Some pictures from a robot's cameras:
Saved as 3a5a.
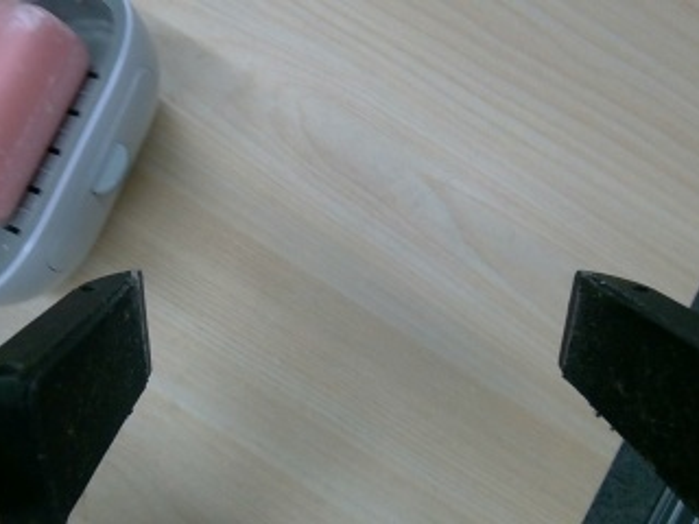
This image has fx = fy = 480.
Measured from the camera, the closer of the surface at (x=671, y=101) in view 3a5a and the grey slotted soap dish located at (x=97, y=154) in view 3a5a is the grey slotted soap dish located at (x=97, y=154) in view 3a5a.
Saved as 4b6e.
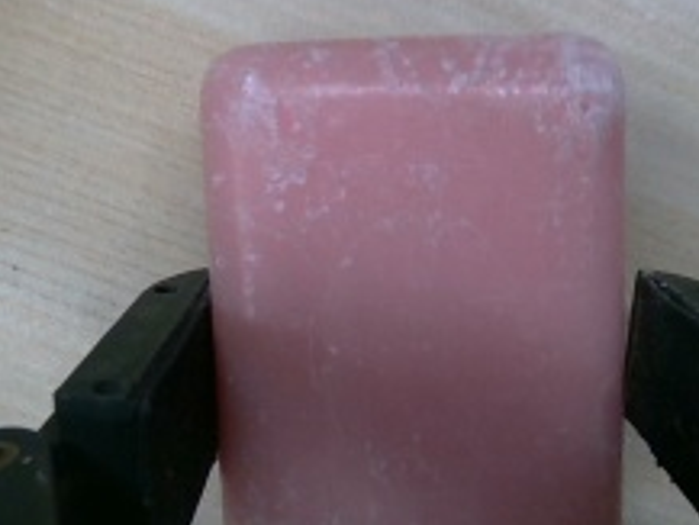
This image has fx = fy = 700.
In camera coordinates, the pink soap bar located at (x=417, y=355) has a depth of 7.8 centimetres.
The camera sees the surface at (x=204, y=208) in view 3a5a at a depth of 21.5 centimetres.
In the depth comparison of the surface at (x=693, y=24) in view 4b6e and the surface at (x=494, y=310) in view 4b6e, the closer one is the surface at (x=494, y=310) in view 4b6e.
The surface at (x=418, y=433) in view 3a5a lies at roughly 21.8 centimetres from the camera.
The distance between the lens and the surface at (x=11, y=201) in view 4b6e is 11.5 centimetres.
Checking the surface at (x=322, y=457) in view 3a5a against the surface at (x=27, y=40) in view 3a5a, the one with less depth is the surface at (x=27, y=40) in view 3a5a.
